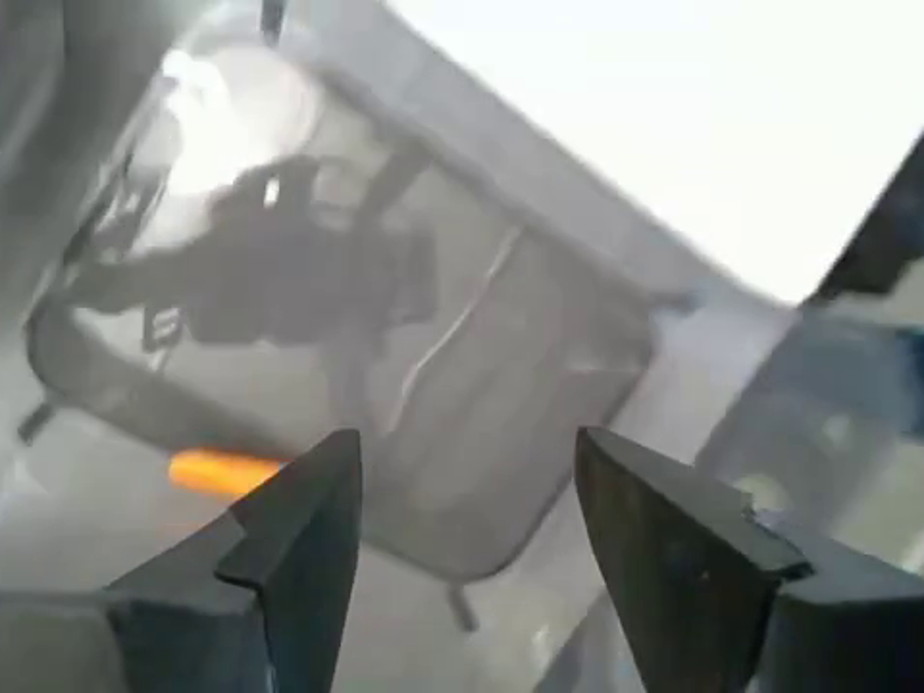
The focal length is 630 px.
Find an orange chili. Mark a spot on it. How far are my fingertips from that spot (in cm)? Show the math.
Where the fingertips would meet: at (465, 462), depth ≈ 11.0 cm
Orange chili: at (228, 468), depth ≈ 18.0 cm
Ahead = object depth - fingertip depth = 18.0 - 11.0 = 7.0 cm
Right of the fingertips ≈ -6.2 cm
Down from the fingertips ≈ 1.4 cm
Distance = √(ahead² + right² + down²) = √(7.0² + (-6.2)² + 1.4²) = 9.5 cm
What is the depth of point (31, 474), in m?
0.183
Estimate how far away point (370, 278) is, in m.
0.192
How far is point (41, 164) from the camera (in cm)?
16.4
